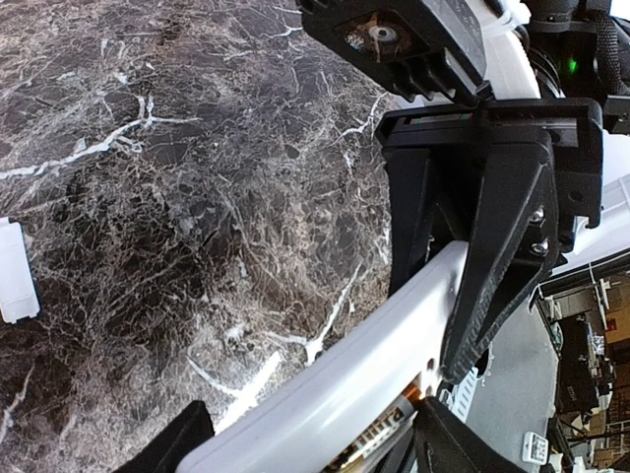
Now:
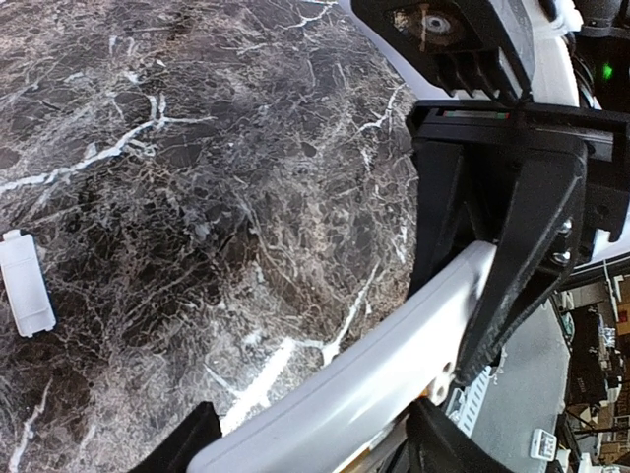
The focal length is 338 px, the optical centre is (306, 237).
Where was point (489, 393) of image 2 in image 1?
[477, 395]
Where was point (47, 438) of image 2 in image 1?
[27, 427]
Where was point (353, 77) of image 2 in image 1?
[336, 84]
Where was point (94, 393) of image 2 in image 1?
[76, 382]
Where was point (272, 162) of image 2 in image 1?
[255, 162]
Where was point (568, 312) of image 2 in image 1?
[556, 322]
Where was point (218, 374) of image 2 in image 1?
[200, 367]
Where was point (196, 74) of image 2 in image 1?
[183, 77]
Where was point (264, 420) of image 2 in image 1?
moved
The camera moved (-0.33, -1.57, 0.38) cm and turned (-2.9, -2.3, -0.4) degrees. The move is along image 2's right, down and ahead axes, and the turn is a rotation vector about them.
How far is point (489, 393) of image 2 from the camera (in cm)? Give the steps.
Match in image 1: (477, 395)
Lens distortion: too large to triangulate
Estimated depth: about 37.2 cm
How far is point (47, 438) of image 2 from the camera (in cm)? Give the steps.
Match in image 1: (27, 427)
Lens distortion: too large to triangulate
Estimated depth: about 12.5 cm
